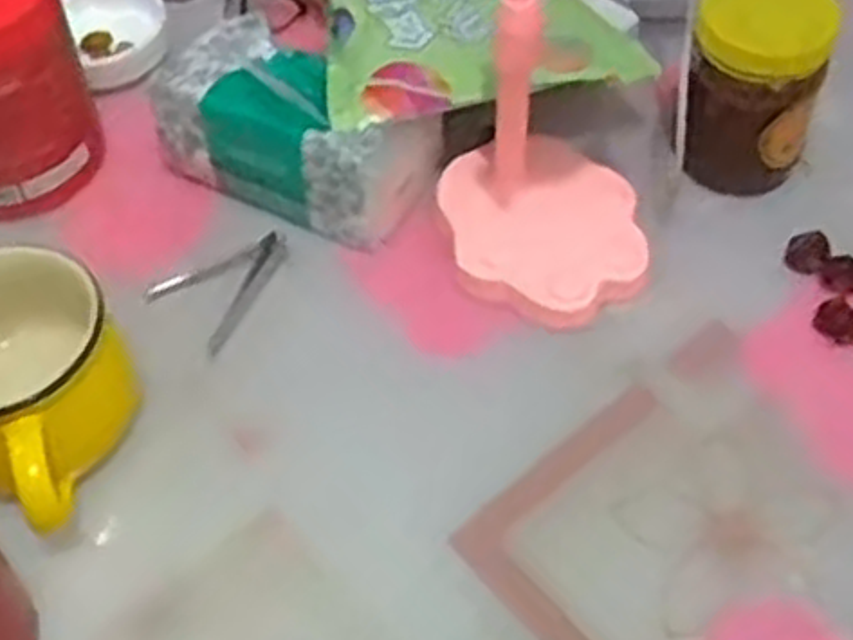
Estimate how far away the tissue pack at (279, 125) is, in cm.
66.9
